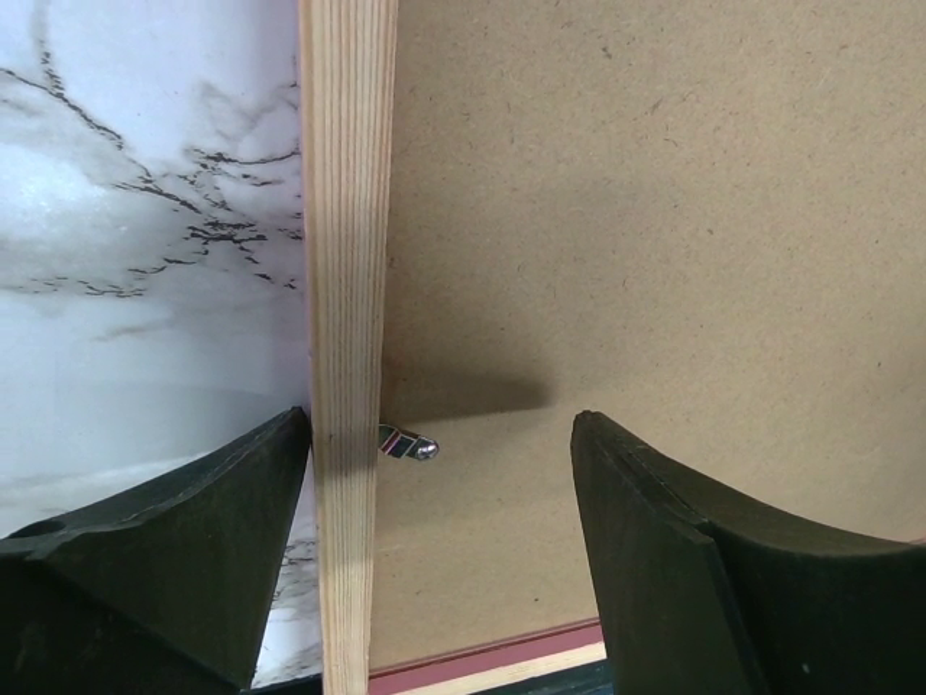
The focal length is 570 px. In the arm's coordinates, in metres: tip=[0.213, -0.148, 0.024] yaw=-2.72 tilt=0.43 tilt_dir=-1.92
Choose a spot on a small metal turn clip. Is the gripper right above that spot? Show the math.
Small metal turn clip: at (397, 442)
Going straight down, the gripper lands at: (434, 406)
Gap right in the picture ≈ -0.011 m
Gap up in the picture ≈ -0.007 m
Picture right, in the arm's axes = (cos(yaw), sin(yaw)) = (cos(-2.72), sin(-2.72)) = (-0.912, -0.409)
Picture up, in the arm's axes = (-sin(yaw), cos(yaw)) = (0.409, -0.912)
Move = gap right · picture right + gap up · picture up = -0.011 · (-0.912, -0.409) + (-0.007) · (0.409, -0.912) = (0.007, 0.011) m
Target = tip + move = (0.213, -0.148) + (0.007, 0.011) = (0.220, -0.137) m
Distance to move = √(0.007² + 0.011²) = 0.013 m
Lined up (within 0.02 m)? 0.013 < 0.02, so yes
